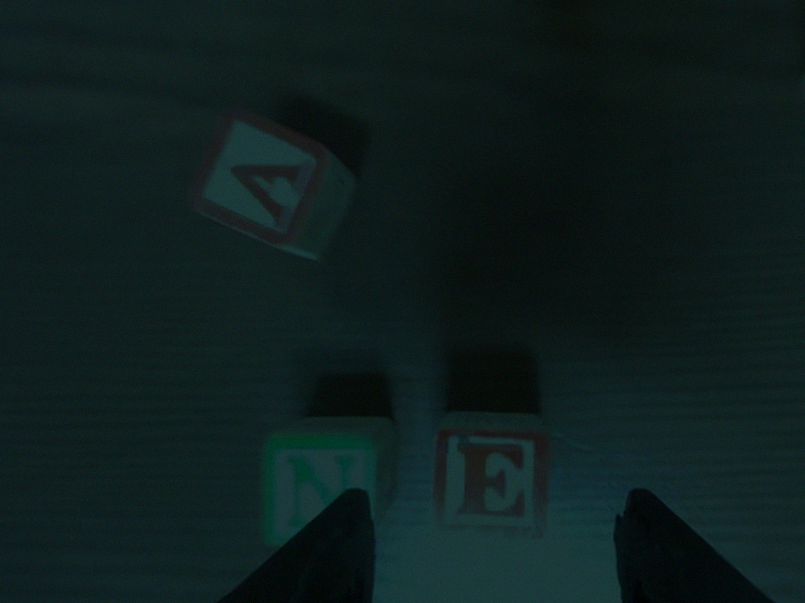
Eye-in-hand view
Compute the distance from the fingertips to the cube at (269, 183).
I'd put it at 106 millimetres.

